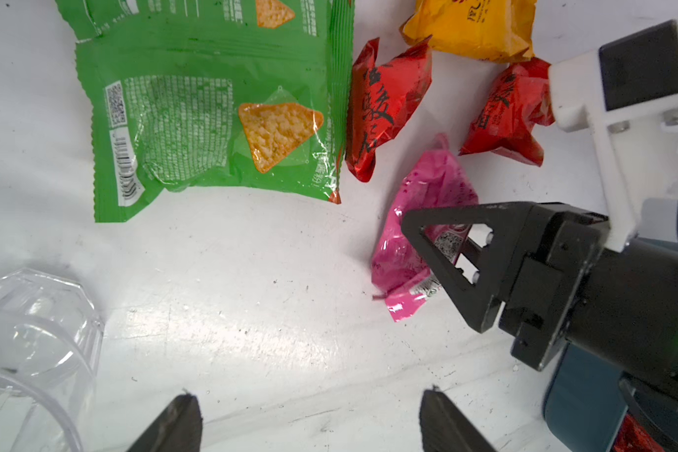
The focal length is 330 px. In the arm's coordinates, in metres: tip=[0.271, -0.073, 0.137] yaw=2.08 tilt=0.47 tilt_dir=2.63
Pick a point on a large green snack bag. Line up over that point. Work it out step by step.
Large green snack bag: pixel (211, 74)
Spot straight below the gripper: (216, 260)
Offset right in the picture ≈ -0.005 m
Offset up in the picture ≈ 0.093 m
Picture right, in the arm's axes = (cos(yaw), sin(yaw)) = (cos(2.08), sin(2.08)) = (-0.487, 0.873)
Picture up, in the arm's axes = (-sin(yaw), cos(yaw)) = (-0.873, -0.487)
Move = offset right × picture right + offset up × picture up = -0.005 × (-0.487, 0.873) + 0.093 × (-0.873, -0.487) = (-0.079, -0.050) m
Goal = tip + move = (0.271, -0.073) + (-0.079, -0.050) = (0.192, -0.123) m
Distance to move = √((-0.079)² + (-0.050)²) = 0.093 m
Lined up before moving (within 0.02 m)? 0.093 ≥ 0.02, so no
